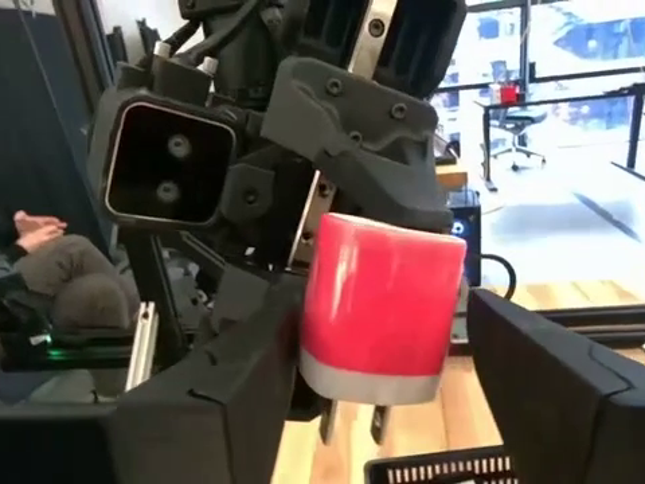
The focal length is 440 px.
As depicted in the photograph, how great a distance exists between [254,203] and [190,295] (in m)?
0.549

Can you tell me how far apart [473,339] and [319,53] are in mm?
115

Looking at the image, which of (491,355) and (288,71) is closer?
(491,355)

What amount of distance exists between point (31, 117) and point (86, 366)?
276.4cm

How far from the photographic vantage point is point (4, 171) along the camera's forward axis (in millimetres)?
2637

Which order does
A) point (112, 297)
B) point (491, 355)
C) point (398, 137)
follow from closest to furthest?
point (491, 355) < point (398, 137) < point (112, 297)

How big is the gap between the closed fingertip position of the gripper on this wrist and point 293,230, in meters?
0.073

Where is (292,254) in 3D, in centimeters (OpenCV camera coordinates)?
(-1.1, 0.5, 17.0)

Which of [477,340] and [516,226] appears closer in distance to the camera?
[477,340]

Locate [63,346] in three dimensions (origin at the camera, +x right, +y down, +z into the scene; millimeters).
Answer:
(-402, 162, 707)

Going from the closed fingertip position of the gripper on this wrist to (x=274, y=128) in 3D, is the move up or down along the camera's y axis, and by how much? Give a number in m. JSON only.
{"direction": "up", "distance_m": 0.053}

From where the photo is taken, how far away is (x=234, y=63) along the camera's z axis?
0.211m

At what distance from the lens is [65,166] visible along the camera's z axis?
9.906 feet

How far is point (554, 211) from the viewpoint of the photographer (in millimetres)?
3139

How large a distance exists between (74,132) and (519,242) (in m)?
3.115

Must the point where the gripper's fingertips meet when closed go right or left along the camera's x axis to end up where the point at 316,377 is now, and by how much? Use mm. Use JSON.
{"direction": "left", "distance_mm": 19}

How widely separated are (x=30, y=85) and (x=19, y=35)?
300 millimetres

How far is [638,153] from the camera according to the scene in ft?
12.043

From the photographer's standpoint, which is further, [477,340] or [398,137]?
[398,137]

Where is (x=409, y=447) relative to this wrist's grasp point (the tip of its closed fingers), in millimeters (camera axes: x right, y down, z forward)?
(73, 197, 345)

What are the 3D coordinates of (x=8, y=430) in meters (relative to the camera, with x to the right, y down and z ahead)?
(-0.024, 0.015, 0.035)

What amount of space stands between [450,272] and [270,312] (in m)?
0.037

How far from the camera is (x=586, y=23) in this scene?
3.443 meters

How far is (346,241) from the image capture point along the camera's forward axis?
0.269 feet

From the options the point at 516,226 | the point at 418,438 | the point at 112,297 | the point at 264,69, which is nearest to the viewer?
the point at 264,69

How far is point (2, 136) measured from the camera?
2637 millimetres

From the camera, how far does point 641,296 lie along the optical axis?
60.8 centimetres
